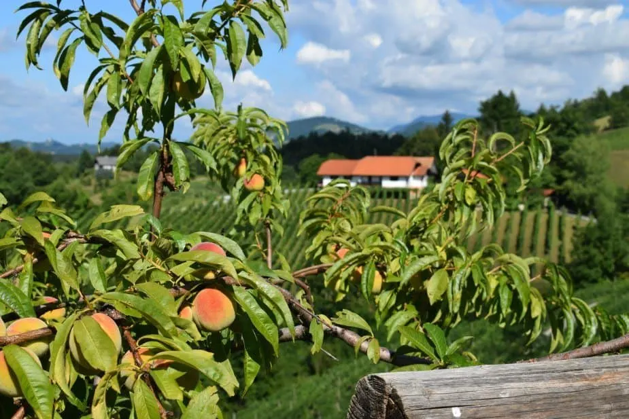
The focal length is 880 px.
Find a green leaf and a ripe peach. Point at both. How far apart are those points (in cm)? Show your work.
Green leaf: pixel (61, 360), depth ≈ 96.9 cm
Ripe peach: pixel (158, 365), depth ≈ 97.2 cm
Gap across the image ≈ 10.6 cm
Depth gap = 97.2 − 96.9 = 0.3 cm
Straight-line distance = √(gap across the image² + depth gap²) = √(10.6² + 0.3²) = 10.6 cm
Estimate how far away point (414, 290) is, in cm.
108.3
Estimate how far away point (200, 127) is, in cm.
113.7
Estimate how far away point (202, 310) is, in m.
0.99
